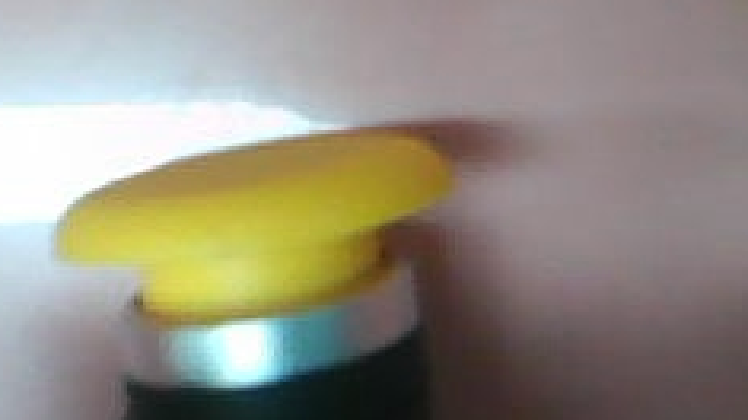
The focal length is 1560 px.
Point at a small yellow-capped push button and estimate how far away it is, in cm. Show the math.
Pixel: (233, 233)
Endpoints: (87, 264), (443, 196)
Size in the image = sqrt((443 - 87)**2 + (264 - 196)**2) = 362 px
True size ~ 3.4 cm
Distance from the camera = focal length * true size / size in the image = 1560 * 3.4 / 362 = 14.7 cm
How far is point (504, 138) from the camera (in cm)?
16.9
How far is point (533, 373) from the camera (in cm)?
17.0
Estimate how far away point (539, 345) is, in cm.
17.0
